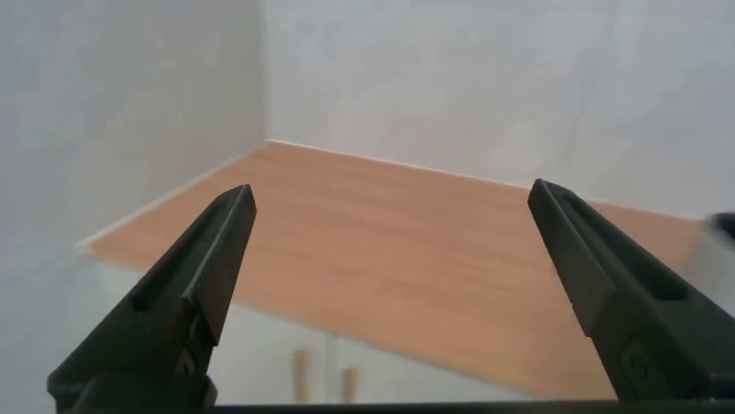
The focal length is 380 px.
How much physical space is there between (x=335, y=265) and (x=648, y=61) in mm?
764

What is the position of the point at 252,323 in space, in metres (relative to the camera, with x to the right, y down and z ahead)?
(-0.170, 0.166, 0.552)

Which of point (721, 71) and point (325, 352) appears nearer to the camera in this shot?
point (325, 352)

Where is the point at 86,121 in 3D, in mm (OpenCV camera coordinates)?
(-454, -148, 594)

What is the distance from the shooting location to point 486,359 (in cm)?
46.9

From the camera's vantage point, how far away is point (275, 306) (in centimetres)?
52.3

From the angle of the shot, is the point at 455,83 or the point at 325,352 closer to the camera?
the point at 325,352

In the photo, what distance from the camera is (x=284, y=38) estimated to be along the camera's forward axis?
958mm

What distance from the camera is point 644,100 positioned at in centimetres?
78.8

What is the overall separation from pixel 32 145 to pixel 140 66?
22.6 cm

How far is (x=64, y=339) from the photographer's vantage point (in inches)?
24.68

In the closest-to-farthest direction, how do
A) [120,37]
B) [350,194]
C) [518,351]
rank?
[518,351]
[120,37]
[350,194]

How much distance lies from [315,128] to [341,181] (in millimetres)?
242

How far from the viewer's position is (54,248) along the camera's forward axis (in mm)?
589

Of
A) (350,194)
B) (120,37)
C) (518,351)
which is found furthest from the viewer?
(350,194)

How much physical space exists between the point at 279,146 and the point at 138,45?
45.5cm

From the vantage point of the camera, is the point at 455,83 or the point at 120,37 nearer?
the point at 120,37

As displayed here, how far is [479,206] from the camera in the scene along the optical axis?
0.839 meters

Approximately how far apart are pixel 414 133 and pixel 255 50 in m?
0.465

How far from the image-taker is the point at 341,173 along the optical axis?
931 mm

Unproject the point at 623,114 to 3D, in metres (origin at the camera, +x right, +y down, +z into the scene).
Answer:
(0.572, -0.218, 0.813)

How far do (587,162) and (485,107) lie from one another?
278 mm

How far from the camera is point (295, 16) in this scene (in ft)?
3.038
